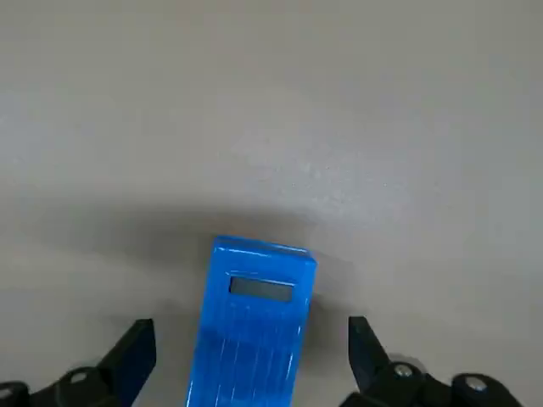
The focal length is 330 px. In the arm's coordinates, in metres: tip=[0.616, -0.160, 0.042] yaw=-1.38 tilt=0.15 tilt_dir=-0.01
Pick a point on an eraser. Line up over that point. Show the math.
Eraser: at (253, 319)
Where the gripper would land: (254, 317)
Offset right in the image: about -0.001 m
Offset up in the image: about -0.001 m
Image right, in the arm's axes = (cos(yaw), sin(yaw)) = (cos(-1.38), sin(-1.38)) = (0.190, -0.982)
Image up, in the arm's axes = (-sin(yaw), cos(yaw)) = (0.982, 0.190)
Move = offset right * image right + offset up * image up = -0.001 * (0.190, -0.982) + (-0.001) * (0.982, 0.190) = (-0.001, 0.001) m
New position = tip + move = (0.616, -0.160) + (-0.001, 0.001) = (0.615, -0.159) m
Length of the move = sqrt((-0.001)^2 + 0.001^2) = 0.001 m
Lined up before the move (within 0.02 m)? 0.001 < 0.02, so yes
